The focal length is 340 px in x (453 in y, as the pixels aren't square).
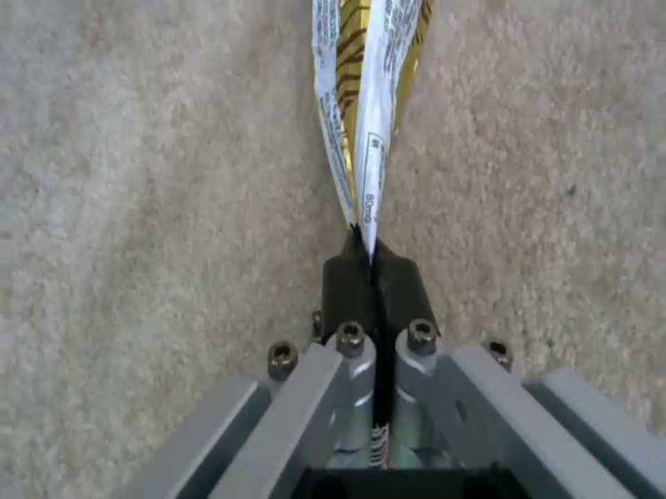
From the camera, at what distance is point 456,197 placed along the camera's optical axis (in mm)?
154

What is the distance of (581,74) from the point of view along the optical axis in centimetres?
16.3

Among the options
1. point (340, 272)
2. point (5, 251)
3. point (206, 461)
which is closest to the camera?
point (206, 461)

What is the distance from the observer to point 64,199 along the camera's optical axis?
0.152m

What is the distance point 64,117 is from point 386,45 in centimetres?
14.9

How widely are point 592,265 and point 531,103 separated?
0.205ft

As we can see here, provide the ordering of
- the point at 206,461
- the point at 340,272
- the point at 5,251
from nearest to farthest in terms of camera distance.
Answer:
the point at 206,461 < the point at 340,272 < the point at 5,251

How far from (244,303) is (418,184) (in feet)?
0.287

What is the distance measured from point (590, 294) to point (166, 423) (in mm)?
188

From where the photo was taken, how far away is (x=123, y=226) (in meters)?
0.151

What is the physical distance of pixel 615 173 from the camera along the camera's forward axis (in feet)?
0.515

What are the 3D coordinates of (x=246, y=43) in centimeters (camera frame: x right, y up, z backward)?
(-4.2, 7.5, -16.3)

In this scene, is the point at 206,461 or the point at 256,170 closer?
the point at 206,461

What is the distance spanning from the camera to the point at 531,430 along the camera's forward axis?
6.1 cm

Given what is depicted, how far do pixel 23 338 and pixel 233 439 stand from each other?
0.432 ft

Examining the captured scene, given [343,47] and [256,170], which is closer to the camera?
[343,47]

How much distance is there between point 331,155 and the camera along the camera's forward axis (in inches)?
5.35

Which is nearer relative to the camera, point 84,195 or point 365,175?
point 365,175

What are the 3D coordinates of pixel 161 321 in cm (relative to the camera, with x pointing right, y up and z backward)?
(-7.4, -2.3, -14.5)

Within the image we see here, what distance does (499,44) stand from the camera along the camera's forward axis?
16.4cm

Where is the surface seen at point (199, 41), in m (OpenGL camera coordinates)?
(-0.065, 0.076, -0.163)

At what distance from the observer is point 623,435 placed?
0.063m

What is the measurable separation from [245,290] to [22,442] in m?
0.099
